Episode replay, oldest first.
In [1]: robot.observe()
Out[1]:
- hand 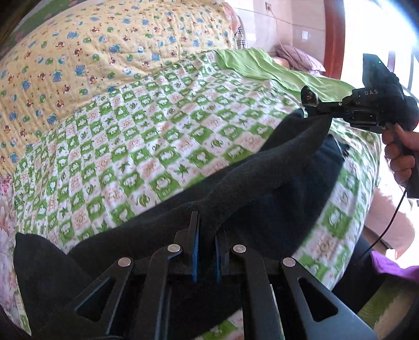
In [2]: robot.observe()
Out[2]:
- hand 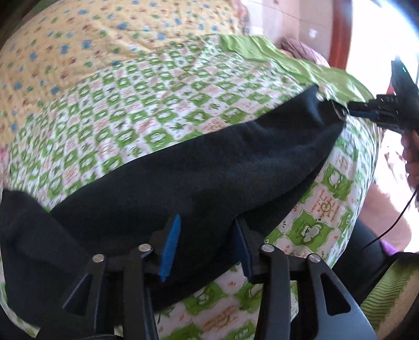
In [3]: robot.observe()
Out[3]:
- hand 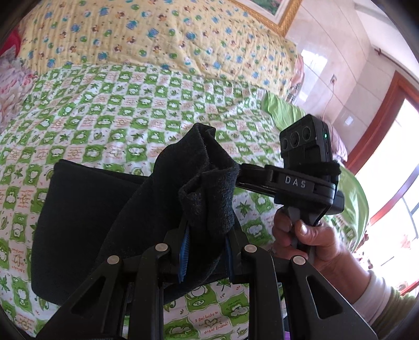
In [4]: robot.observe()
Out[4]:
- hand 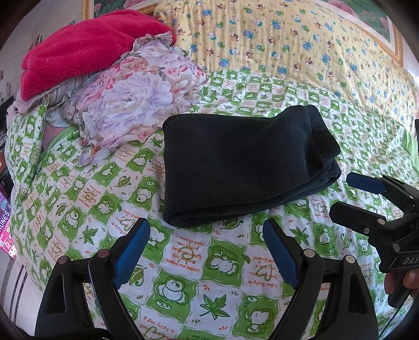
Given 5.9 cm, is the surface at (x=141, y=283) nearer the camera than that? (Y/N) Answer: N
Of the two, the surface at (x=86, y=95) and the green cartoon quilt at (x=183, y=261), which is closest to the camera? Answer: the green cartoon quilt at (x=183, y=261)
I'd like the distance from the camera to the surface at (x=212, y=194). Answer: 14.5 cm
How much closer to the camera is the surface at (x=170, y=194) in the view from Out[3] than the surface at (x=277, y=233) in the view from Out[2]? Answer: 2.9 cm
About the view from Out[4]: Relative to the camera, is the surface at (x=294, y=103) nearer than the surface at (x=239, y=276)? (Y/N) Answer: N
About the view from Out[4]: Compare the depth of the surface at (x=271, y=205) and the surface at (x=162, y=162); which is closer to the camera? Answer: the surface at (x=271, y=205)
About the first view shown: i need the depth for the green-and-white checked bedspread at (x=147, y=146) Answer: 31.4 cm
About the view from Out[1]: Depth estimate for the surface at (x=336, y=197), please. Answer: 17.6 cm
